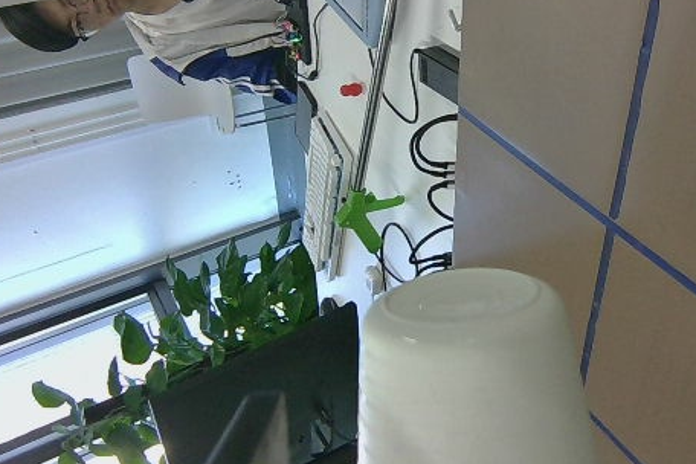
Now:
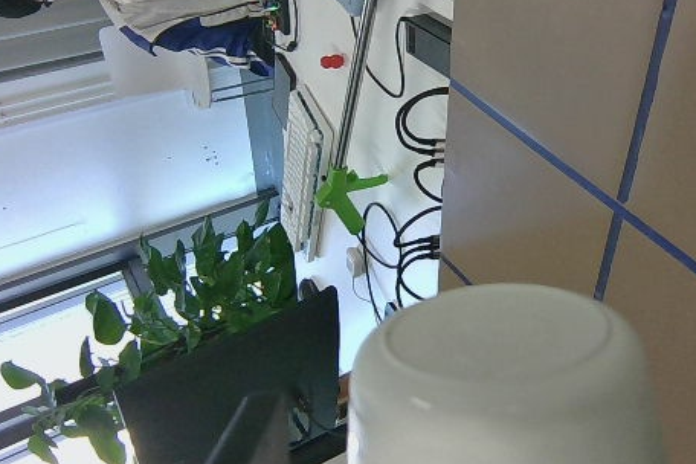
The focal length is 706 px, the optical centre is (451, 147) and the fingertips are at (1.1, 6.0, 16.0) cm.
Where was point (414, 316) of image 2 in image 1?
[408, 289]
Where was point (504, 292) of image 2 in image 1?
[476, 273]
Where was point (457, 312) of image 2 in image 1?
[440, 285]
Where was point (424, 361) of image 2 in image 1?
[412, 314]
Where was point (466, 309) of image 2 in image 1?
[447, 283]
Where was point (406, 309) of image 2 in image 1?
[404, 286]
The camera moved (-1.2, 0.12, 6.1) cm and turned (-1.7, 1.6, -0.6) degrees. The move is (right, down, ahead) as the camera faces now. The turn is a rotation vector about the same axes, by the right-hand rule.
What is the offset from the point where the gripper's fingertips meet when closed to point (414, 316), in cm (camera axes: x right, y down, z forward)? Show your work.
Match in image 1: (408, 289)
Lens distortion: small
With the camera's turn undone = (408, 289) rotated by (1.7, -1.6, 0.6) degrees = (387, 267)
Disparity in y = 267 - 316 = -49 px
Pixels from centre = 267 - 147 = 120 px
Depth = (focal length × move down - pixels from centre × move ahead) / disparity = (706 × 0.12 - 120 × 6.1) / (-49) = (84.72 - 732) / (-49) = -647.28 / (-49) = 13.2 cm
Right of the camera = (x - centre x) × depth / focal length = (414 - 451) × 13.2 / 706 = -0.7 cm
Down from the camera = (y - centre y) × depth / focal length = (316 - 147) × 13.2 / 706 = 3.2 cm
Offset = (right, down, depth) - fingertips = (-0.7, 3.2, 13.2) - (1.1, 6.0, 16.0) = (-1.8, -2.8, -2.8) cm
Is that point where the fingertips would close? no
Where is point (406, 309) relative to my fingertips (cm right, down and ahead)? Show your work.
Match in image 1: (404, 286)
Lens distortion: small
With the camera's turn undone = (404, 286) rotated by (1.7, -1.6, 0.6) degrees = (383, 264)
Disparity in y = 264 - 309 = -45 px
Pixels from centre = 264 - 147 = 117 px
Depth = (focal length × move down - pixels from centre × move ahead) / disparity = (706 × 0.12 - 117 × 6.1) / (-45) = (84.72 - 713.7) / (-45) = -628.98 / (-45) = 14.0 cm
Right of the camera = (x - centre x) × depth / focal length = (406 - 451) × 14.0 / 706 = -0.9 cm
Down from the camera = (y - centre y) × depth / focal length = (309 - 147) × 14.0 / 706 = 3.2 cm
Offset = (right, down, depth) - fingertips = (-0.9, 3.2, 14.0) - (1.1, 6.0, 16.0) = (-2.0, -2.8, -2.0) cm
Is that point where the fingertips would close? no
